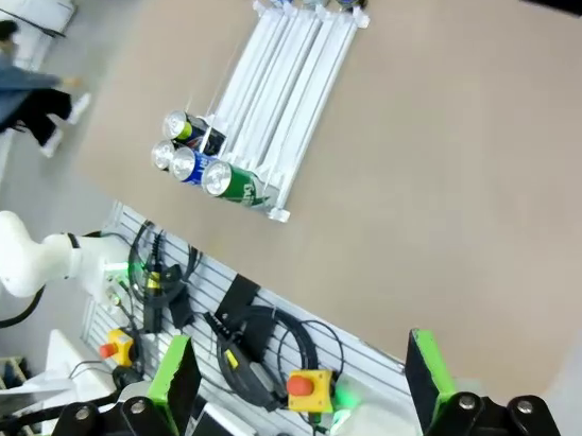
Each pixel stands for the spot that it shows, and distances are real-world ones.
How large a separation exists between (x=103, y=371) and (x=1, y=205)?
11.089ft

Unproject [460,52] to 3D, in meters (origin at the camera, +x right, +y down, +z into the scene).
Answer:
(0.256, -0.255, 0.516)

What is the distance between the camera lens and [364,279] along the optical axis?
21.70 inches

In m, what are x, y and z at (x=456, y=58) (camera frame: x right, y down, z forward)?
(0.249, -0.244, 0.519)

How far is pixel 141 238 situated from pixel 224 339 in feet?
1.287

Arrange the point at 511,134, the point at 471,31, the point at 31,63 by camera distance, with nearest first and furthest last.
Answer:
the point at 511,134 < the point at 471,31 < the point at 31,63

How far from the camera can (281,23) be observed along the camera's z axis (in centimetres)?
67.8

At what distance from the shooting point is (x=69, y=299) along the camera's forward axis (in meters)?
2.397

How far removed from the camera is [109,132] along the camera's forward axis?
0.914m

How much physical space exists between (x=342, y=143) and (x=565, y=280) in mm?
387

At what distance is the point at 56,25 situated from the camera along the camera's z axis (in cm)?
290.6

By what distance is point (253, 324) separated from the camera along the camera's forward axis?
78.4 cm

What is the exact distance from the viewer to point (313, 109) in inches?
24.37

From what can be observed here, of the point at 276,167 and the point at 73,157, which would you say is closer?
the point at 276,167

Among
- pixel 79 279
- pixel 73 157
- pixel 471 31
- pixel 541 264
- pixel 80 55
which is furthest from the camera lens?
pixel 80 55

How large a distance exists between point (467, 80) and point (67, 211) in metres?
2.734

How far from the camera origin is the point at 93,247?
3.005 ft

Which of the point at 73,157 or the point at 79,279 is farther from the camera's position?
the point at 73,157

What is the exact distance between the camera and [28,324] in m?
2.732

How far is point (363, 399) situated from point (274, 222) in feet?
1.208

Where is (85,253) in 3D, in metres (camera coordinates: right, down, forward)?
(-0.518, 0.086, 0.878)

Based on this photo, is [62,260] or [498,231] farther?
[62,260]

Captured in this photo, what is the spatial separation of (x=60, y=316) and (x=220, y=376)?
228.6cm
